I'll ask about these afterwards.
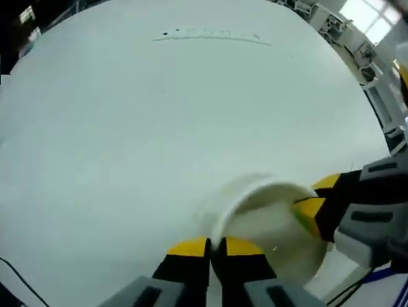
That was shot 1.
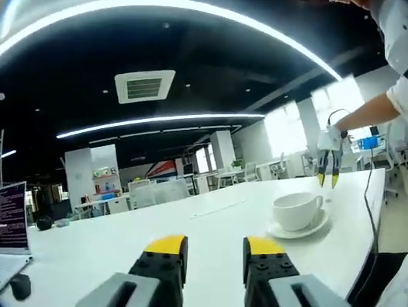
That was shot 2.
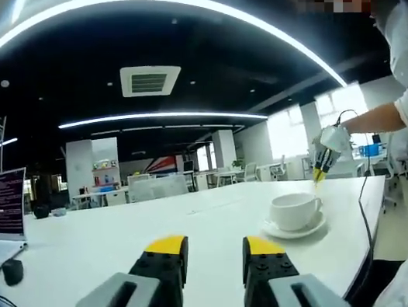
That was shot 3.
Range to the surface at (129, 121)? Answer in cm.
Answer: About 442.9 centimetres.
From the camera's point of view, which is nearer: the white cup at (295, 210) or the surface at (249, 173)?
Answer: The white cup at (295, 210).
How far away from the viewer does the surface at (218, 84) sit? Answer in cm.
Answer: About 338.4 centimetres.
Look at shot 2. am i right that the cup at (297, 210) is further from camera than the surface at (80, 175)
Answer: No.
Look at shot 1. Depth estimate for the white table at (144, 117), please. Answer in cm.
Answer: About 22.9 centimetres.
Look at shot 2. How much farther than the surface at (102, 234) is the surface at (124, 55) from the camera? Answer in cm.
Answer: About 135.8 centimetres.
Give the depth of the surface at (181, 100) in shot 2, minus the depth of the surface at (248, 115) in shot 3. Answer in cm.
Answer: -166.7 centimetres.
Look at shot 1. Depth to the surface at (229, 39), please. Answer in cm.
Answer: About 32.6 centimetres.
